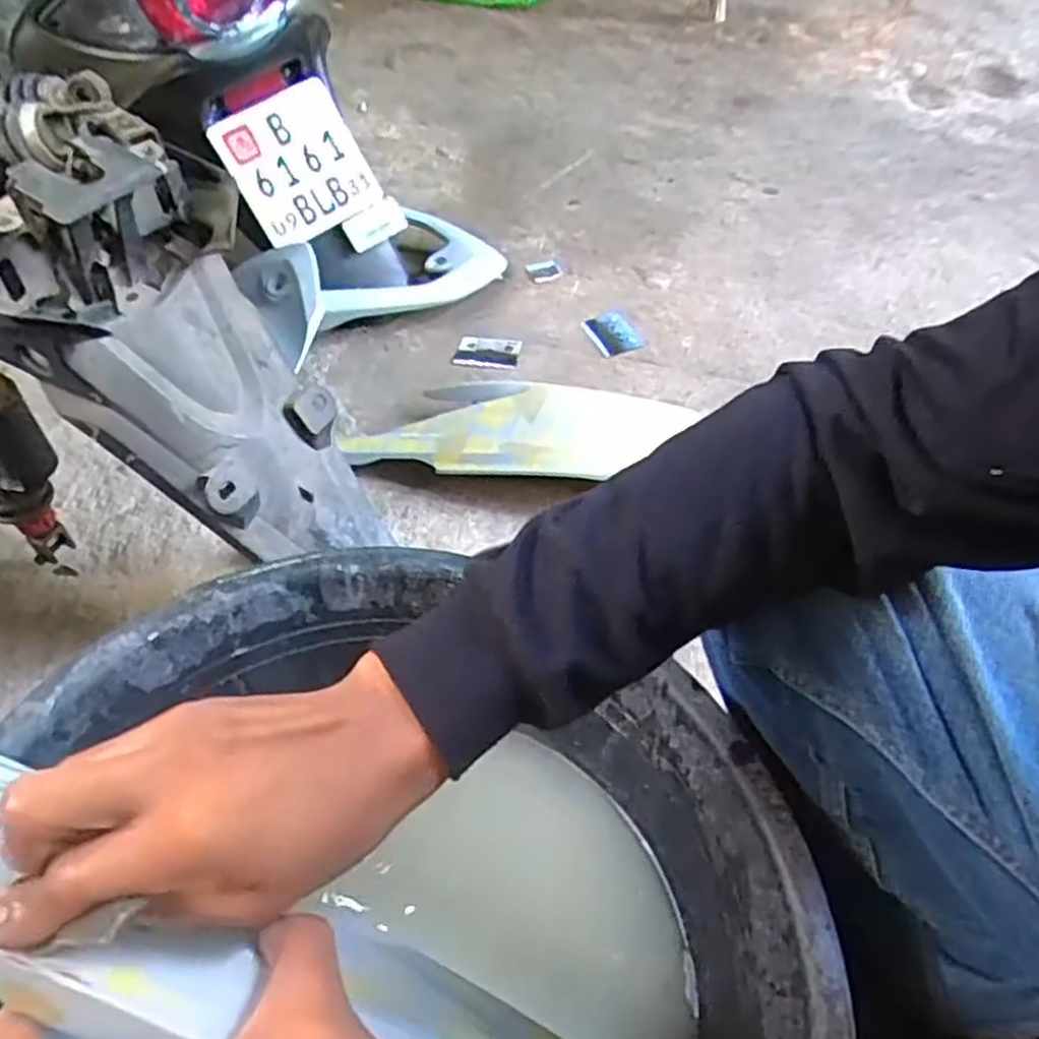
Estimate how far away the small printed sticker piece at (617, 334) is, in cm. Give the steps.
Edges: (582, 322), (644, 346)
Real span: about 9.3 cm
Apparent span = sqrt((644 - 582)^2 + (346 - 322)^2) = 66 px
Focal length: about 780 px
Depth = focal length * real span / apparent span = 780 * 9.3 / 66 = 109.9 cm
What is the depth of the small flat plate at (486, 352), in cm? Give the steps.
Edges: (455, 351), (519, 356)
Real span: about 9.0 cm
Apparent span = sqrt((519 - 455)^2 + (356 - 351)^2) = 64 px
Depth = focal length * real span / apparent span = 780 * 9.0 / 64 = 109.7 cm
